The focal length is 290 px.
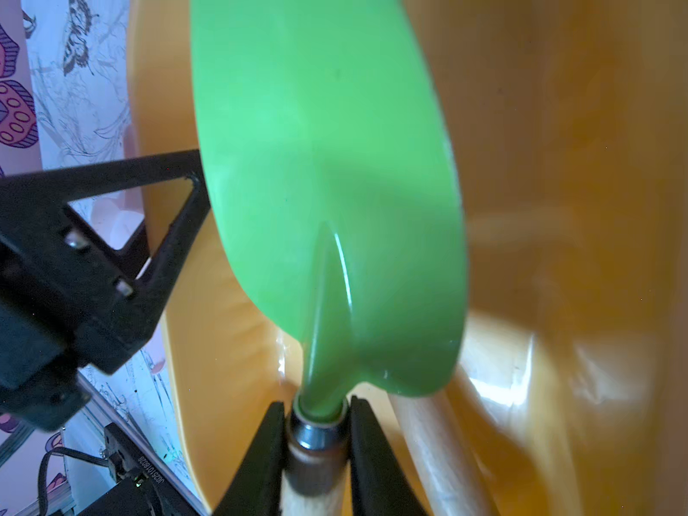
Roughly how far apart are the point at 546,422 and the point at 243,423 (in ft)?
0.486

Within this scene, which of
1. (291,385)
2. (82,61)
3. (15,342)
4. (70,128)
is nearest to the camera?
(15,342)

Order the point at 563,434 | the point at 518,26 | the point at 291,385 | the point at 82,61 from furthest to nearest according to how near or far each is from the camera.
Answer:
the point at 82,61
the point at 291,385
the point at 563,434
the point at 518,26

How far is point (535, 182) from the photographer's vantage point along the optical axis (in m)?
0.109

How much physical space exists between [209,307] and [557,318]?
0.509 ft

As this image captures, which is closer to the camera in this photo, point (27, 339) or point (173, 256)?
point (27, 339)

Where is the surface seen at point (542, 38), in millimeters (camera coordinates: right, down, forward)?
(64, -67, 100)

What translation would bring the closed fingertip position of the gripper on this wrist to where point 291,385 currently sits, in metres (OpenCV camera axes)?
(-0.027, 0.028, 0.091)

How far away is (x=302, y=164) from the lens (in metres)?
0.057

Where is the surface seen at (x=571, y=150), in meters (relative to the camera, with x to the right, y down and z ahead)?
(0.074, -0.033, 0.102)

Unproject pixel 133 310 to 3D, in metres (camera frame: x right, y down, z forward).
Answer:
(-0.076, 0.018, 0.098)

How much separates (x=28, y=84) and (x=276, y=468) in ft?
1.907

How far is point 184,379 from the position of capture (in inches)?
5.49

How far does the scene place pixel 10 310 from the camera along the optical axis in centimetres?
7.2

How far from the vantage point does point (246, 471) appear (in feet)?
0.213

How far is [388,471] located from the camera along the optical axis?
67mm

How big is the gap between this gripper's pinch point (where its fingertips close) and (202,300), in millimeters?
88

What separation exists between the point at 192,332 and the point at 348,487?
3.82 inches

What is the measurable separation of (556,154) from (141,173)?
147 mm

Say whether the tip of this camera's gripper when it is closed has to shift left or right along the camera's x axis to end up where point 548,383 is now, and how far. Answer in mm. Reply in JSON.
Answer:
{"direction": "right", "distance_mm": 88}

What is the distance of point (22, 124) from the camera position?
1.192 ft

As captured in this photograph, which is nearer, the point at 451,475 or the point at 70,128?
the point at 451,475

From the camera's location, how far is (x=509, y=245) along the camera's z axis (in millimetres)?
117

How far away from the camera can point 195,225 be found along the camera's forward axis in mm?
120

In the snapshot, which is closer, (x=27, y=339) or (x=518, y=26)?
(x=27, y=339)

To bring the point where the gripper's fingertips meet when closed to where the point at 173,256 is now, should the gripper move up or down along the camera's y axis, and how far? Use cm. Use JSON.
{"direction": "up", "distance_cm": 5.0}

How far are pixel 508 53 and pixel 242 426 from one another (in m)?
0.204
